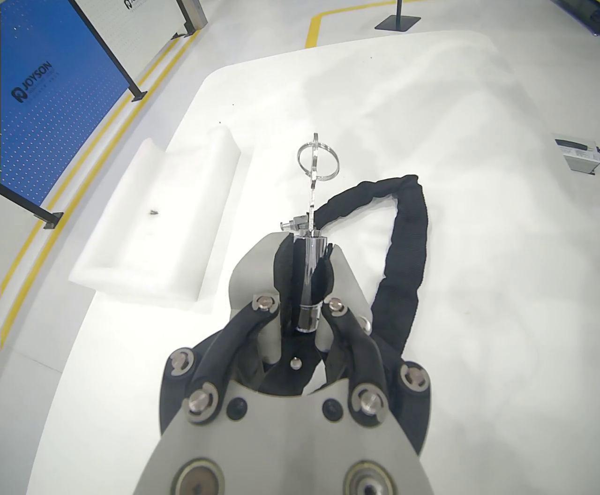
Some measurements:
Euclidean the chrome lock cylinder at <306, 281>–the point at <192, 306>: 191 mm
the chrome lock cylinder at <306, 281> observed depth: 111 mm
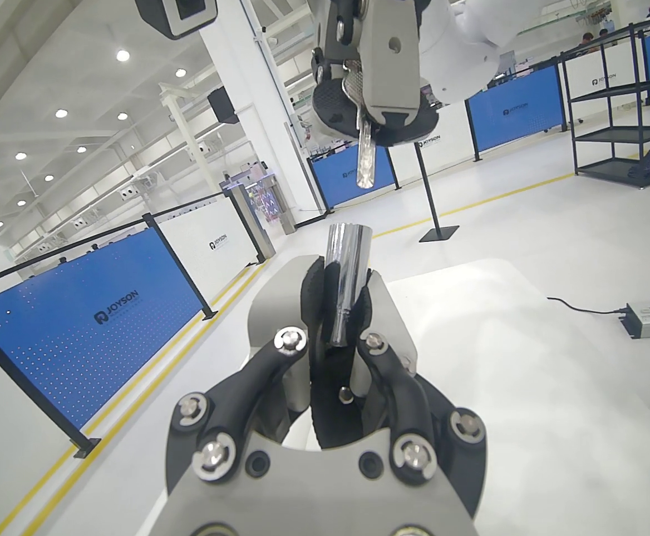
Euclidean the lock at <346, 258>–the key at <364, 159>: 44 mm
the key at <364, 159> observed depth: 116 mm
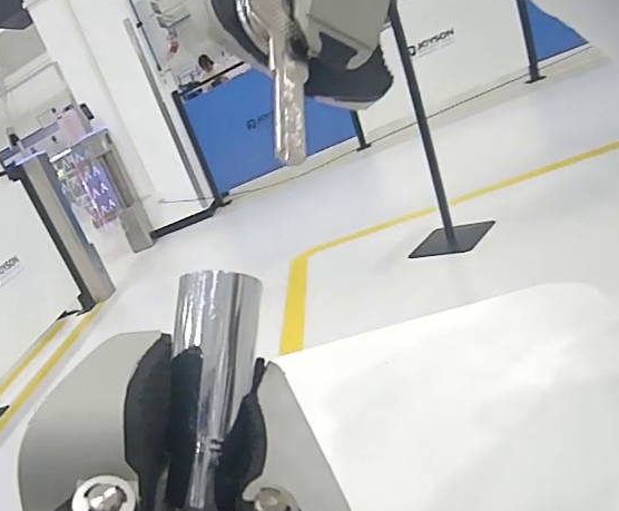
Euclidean the point at <102, 101>–the lock at <209, 317>: 5307 mm
the point at <534, 8> observed depth: 5128 mm
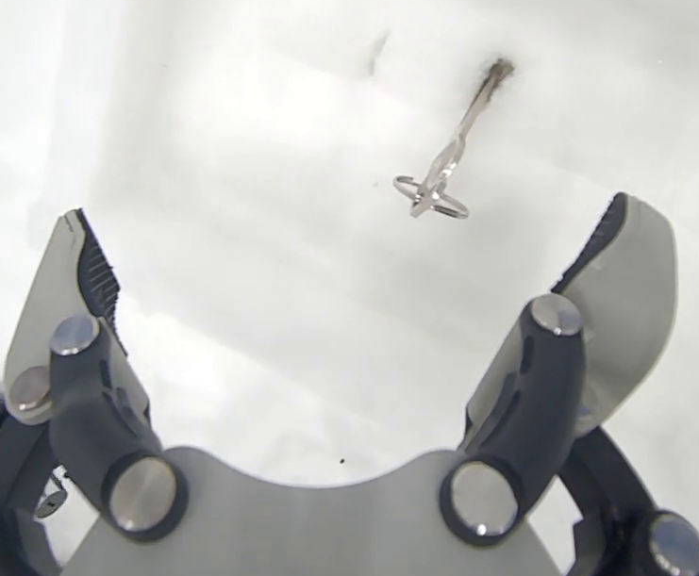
Euclidean the point at <461, 56>–the small metal key at <458, 145>: 28 mm
the point at <141, 191> observed depth: 189 mm
